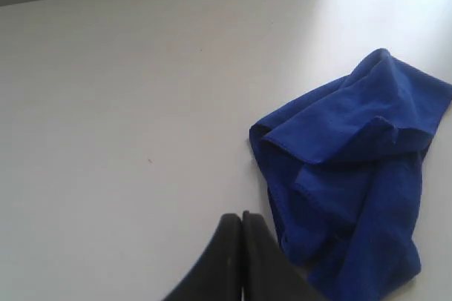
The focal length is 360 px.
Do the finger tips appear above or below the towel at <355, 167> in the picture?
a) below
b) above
a

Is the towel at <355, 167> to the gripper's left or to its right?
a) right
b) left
a

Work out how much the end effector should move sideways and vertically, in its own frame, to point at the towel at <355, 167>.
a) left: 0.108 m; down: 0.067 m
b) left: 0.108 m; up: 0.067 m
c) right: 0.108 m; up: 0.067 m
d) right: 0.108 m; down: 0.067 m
d

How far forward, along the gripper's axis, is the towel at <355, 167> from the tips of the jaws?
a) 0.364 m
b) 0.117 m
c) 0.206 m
c

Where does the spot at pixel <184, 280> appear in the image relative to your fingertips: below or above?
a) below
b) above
a

